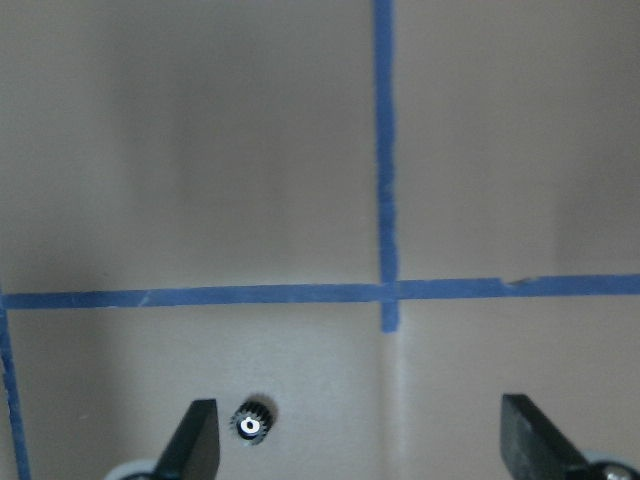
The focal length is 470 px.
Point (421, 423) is 0 millimeters above the work surface.
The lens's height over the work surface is 237 millimeters.
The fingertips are 86 millimeters off the work surface.
